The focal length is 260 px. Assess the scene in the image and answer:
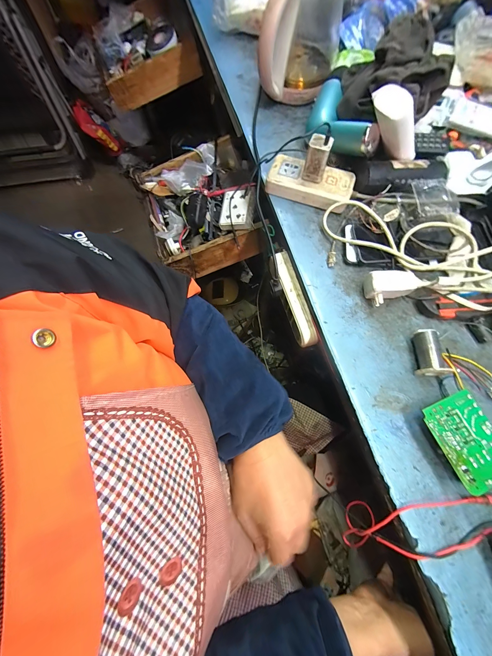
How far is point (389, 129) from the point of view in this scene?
39.4 cm

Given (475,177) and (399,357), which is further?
(475,177)

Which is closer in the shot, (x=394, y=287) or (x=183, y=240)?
(x=394, y=287)

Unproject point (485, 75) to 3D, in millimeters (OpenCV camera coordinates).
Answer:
(474, -499, 512)

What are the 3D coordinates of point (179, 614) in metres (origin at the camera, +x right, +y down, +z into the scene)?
(-0.046, 0.199, 0.180)

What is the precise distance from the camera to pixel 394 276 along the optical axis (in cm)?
38.9

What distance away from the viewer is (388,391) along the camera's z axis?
1.203 ft

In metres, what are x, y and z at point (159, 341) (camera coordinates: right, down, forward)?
(-0.085, 0.013, 0.255)

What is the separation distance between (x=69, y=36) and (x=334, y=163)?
179.1 centimetres

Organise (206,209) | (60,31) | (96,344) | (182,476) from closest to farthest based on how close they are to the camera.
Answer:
1. (96,344)
2. (182,476)
3. (206,209)
4. (60,31)

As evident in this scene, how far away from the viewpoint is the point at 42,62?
3.698 feet

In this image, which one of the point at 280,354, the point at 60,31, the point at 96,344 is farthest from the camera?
the point at 60,31

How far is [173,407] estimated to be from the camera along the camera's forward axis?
22.3 centimetres

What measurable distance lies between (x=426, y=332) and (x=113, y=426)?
15.73 inches

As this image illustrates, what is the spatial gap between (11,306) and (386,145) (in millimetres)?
550

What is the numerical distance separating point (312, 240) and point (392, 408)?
0.292m

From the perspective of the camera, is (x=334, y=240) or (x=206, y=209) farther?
(x=206, y=209)

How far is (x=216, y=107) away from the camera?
4.167 ft

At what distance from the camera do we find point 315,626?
32.9 centimetres

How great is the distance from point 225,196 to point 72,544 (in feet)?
2.037

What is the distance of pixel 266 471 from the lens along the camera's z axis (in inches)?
10.92

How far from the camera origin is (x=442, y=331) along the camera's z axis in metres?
0.400

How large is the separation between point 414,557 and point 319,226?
48.1cm
